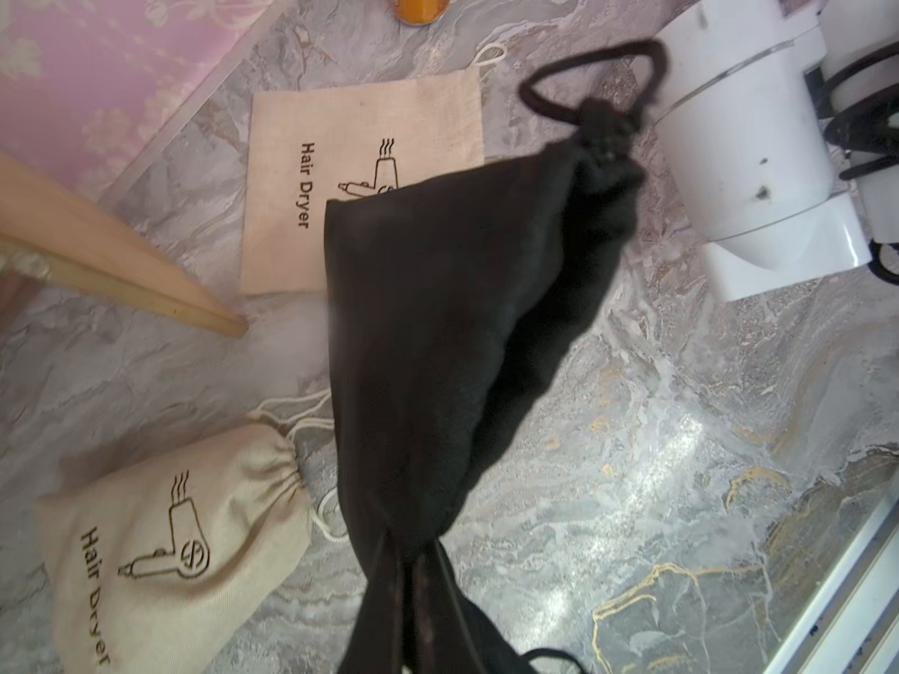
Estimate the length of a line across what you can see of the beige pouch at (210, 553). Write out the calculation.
True size ≈ 19.9 cm
Opposite edges: (54, 607), (309, 519)
Apparent size = √((309 - 54)² + (607 - 519)²) = 270 px
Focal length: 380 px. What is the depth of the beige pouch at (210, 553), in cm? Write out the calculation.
Distance from the camera = focal length · true size / apparent size = 380 · 19.9 / 270 = 28.0 cm
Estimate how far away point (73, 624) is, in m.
0.28
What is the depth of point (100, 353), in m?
0.39
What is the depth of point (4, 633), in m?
0.35
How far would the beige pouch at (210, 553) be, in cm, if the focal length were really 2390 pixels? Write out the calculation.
Distance from the camera = focal length · true size / apparent size = 2390 · 19.9 / 270 = 176.2 cm
